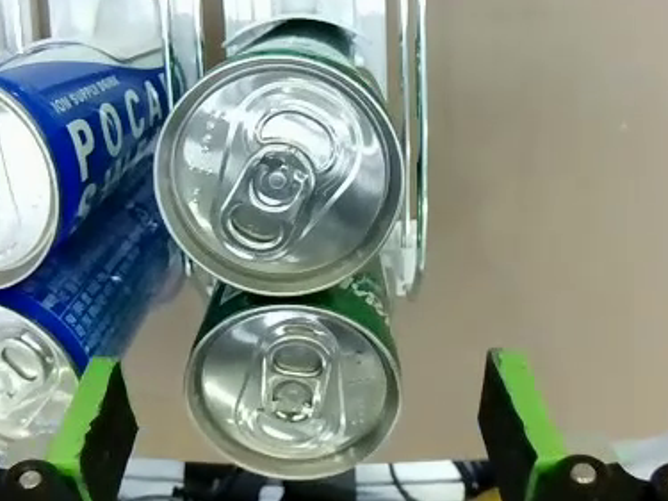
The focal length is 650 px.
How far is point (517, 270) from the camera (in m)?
0.287
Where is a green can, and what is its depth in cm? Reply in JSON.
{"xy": [291, 380], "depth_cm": 14.0}
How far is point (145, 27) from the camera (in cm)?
25.0
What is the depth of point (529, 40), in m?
0.257
